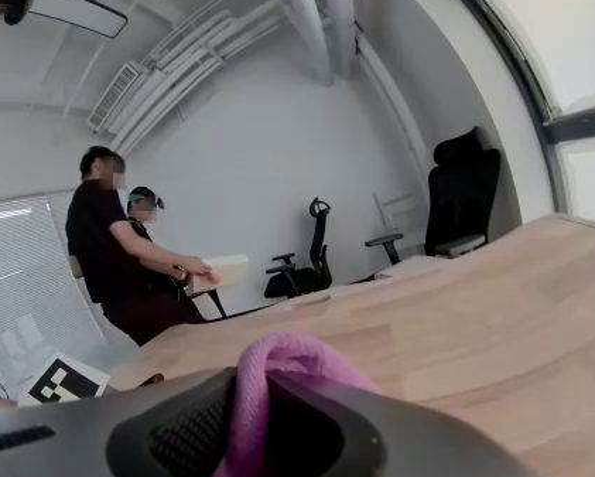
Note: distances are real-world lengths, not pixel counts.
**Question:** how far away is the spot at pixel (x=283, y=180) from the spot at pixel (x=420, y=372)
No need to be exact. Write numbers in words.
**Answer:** Seven feet.

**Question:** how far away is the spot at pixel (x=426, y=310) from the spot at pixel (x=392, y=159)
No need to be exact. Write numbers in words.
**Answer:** Six feet.

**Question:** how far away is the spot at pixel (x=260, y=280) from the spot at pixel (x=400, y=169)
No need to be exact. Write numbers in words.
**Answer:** Six feet.

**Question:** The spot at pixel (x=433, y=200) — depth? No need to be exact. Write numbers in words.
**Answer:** Four feet.

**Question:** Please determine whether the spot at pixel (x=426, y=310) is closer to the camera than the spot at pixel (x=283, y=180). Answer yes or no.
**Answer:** Yes.

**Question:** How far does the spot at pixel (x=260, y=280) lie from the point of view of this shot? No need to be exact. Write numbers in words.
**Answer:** Eight feet.

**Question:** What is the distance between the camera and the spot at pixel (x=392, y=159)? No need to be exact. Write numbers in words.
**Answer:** Six feet.

